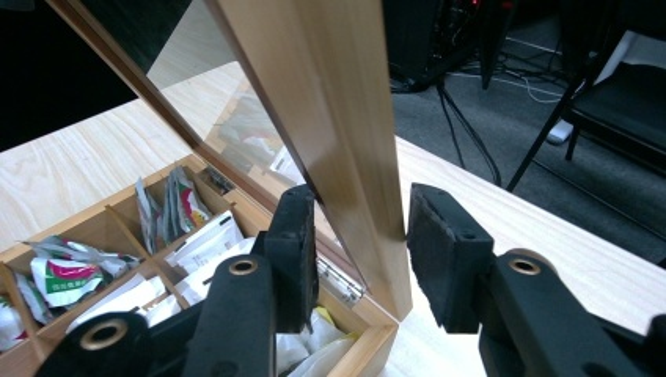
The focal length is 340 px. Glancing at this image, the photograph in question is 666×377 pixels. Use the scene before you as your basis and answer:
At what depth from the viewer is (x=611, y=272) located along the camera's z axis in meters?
0.31

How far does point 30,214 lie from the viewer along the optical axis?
354 millimetres

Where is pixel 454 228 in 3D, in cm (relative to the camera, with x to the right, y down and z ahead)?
(2.7, 0.9, 7.4)

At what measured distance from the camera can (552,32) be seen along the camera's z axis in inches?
71.68

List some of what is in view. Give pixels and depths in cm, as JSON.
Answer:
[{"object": "rail", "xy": [344, 118], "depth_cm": 6.0}]

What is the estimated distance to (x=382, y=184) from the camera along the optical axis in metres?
0.08

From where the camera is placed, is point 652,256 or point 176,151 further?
point 652,256

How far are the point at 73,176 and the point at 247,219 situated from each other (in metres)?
0.28

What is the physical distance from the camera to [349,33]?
0.05 m

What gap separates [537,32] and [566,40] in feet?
0.59

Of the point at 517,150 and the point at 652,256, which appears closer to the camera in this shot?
the point at 652,256

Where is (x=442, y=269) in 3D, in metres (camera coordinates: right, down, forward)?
(0.025, 0.019, 0.078)

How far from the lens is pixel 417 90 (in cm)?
171.9

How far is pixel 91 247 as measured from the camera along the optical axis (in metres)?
0.24

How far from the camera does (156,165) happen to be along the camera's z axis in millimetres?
408

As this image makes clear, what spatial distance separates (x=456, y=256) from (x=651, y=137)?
1040 millimetres

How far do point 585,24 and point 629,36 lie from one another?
332mm

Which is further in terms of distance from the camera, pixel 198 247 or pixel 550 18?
pixel 550 18
